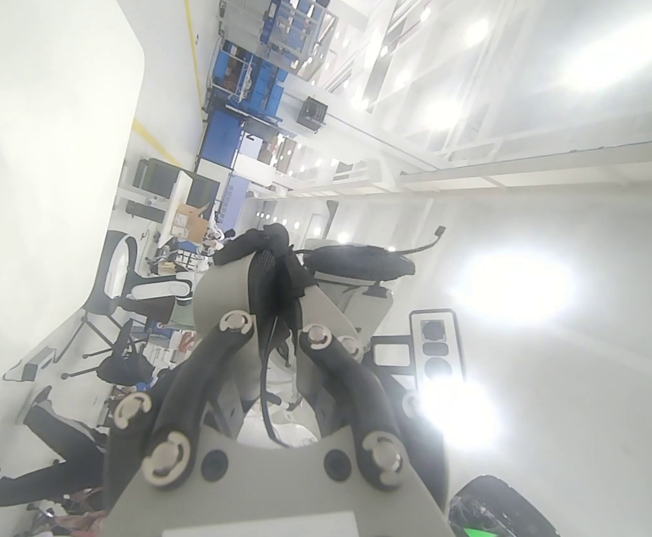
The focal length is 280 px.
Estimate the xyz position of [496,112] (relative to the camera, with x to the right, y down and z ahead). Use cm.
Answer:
(260.9, -248.2, 492.1)

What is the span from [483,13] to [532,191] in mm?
3227

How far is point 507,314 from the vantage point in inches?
179.57

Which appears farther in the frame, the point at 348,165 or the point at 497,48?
the point at 348,165

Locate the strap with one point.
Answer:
(271, 342)

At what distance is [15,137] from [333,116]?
6722mm

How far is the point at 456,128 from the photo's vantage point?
5.55 m

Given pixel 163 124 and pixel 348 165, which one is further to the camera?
pixel 348 165

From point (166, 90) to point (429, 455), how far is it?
13.030 feet

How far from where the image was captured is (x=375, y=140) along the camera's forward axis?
21.460 ft

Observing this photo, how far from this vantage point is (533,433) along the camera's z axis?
4.01 meters

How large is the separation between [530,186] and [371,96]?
425.1 centimetres

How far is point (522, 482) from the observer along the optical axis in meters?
3.99

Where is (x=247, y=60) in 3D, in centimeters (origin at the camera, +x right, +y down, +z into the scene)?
(-149.2, -387.2, 501.2)

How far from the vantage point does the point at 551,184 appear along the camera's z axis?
14.364ft

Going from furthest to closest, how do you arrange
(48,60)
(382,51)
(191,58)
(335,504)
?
(382,51) → (191,58) → (48,60) → (335,504)

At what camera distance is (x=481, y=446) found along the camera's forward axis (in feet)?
14.48

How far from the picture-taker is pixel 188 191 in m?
2.51
